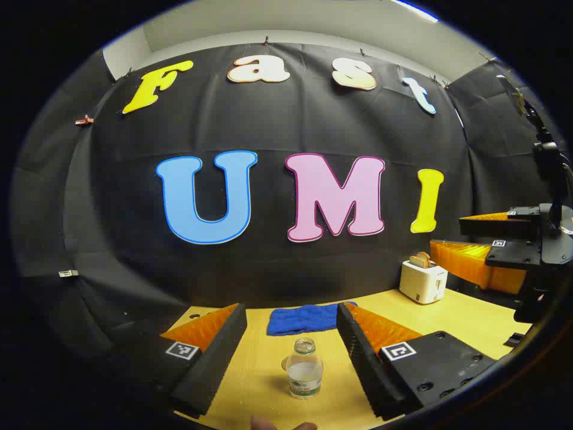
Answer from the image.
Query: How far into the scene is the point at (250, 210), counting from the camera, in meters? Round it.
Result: It's roughly 0.55 meters from the lens.
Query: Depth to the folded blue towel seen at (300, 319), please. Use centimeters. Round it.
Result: 55 centimeters, roughly.
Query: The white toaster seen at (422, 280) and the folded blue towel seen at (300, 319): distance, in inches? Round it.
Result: Approximately 18 inches.
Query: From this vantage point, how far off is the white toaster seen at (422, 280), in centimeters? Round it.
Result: It's 52 centimeters away.
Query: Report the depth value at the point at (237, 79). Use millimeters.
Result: It's about 511 millimeters away.
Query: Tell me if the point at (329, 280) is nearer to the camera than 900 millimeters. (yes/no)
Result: yes
